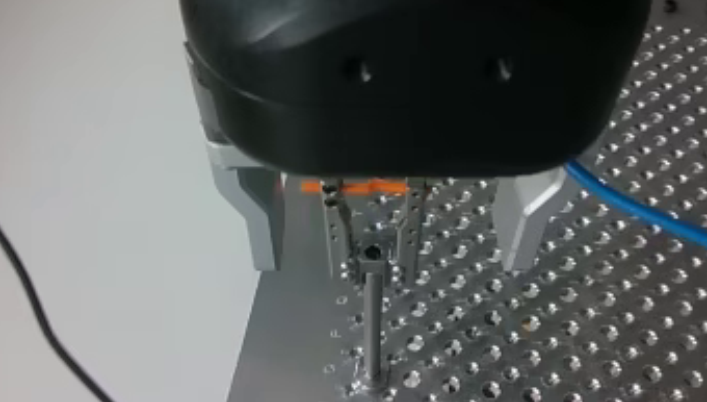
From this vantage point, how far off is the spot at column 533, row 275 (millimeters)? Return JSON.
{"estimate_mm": 357}

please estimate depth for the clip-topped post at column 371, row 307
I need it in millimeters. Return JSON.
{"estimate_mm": 257}

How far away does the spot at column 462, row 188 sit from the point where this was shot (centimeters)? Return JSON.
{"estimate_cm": 39.5}

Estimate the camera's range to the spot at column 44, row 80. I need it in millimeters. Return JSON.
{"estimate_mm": 481}

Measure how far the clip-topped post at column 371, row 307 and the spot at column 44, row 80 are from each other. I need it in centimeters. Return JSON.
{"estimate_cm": 35.5}

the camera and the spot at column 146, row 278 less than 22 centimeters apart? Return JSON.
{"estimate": false}

